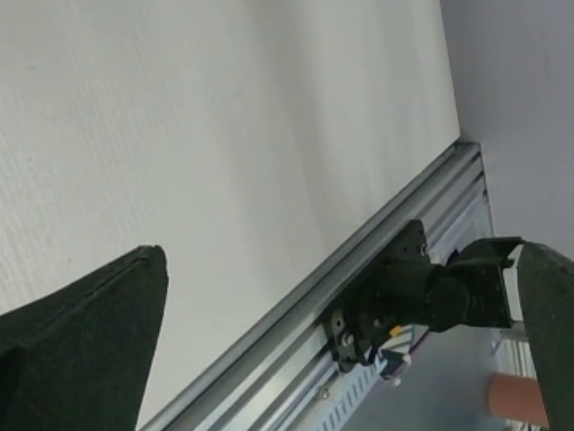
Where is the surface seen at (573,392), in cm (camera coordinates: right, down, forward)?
(5.2, 3.2, 11.0)

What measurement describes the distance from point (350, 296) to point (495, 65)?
39.4 cm

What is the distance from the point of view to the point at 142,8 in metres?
0.397

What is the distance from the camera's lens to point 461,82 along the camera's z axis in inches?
32.29

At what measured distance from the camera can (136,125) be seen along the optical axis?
0.399 metres

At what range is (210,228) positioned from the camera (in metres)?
0.457

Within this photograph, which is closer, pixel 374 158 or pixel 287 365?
pixel 287 365

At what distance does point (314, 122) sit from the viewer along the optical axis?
54.8 cm

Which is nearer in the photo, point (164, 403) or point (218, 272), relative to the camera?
point (164, 403)

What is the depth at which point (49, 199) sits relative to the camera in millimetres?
357

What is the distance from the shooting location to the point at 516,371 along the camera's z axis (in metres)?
0.973

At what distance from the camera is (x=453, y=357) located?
808mm

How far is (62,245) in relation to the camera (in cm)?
36.6

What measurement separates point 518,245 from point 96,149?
379 mm

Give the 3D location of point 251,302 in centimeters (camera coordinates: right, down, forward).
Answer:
(-2.7, 6.8, 49.7)

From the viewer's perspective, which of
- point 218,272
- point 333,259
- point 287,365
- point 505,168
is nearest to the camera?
point 218,272

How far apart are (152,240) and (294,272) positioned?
0.158 m

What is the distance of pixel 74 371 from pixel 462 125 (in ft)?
2.660

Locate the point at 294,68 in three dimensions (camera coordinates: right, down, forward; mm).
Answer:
(6, -125, 521)

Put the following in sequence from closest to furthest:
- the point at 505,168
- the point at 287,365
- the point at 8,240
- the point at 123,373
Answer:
the point at 123,373, the point at 8,240, the point at 287,365, the point at 505,168

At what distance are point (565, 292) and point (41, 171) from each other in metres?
0.308

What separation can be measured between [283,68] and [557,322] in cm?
42.1

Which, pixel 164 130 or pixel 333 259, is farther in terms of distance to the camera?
pixel 333 259
